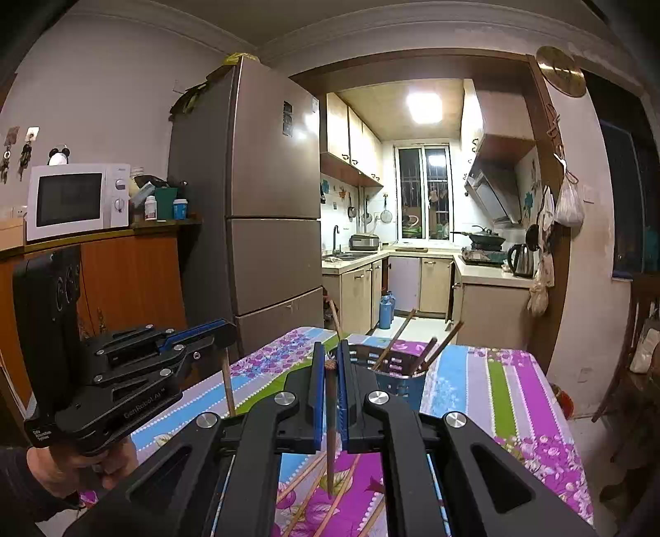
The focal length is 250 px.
Between the spot at pixel [348, 158] and the spot at pixel [299, 78], what's the distance (feet)?
around 3.1 ft
Between the spot at pixel [418, 113] and the spot at pixel [364, 84], what's the distance (feet)?
around 3.9 ft
Between the spot at pixel [388, 438] and the spot at pixel [512, 328], what's the distance (feet)?
around 5.4 ft
distance camera the spot at pixel [388, 438]
(Unit: feet)
around 0.2 ft
What's the depth of the spot at pixel [364, 84] in this frame (feet)?
around 4.3 ft
